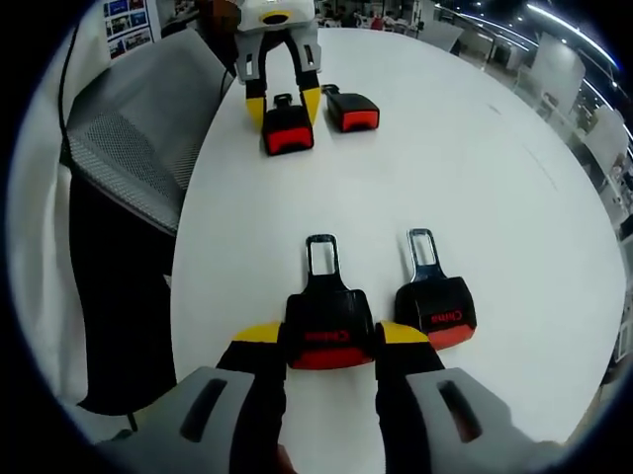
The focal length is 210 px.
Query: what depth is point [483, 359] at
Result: 10.9 centimeters
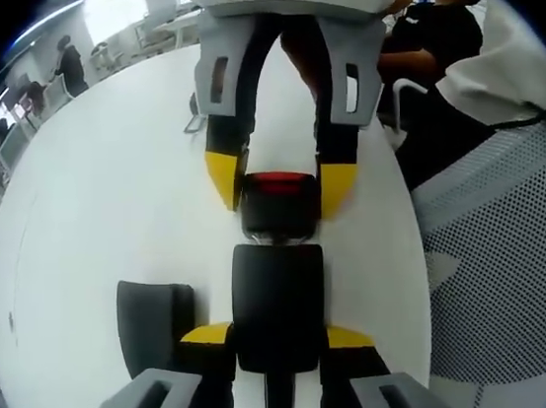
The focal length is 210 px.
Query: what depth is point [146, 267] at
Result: 13.3 centimeters
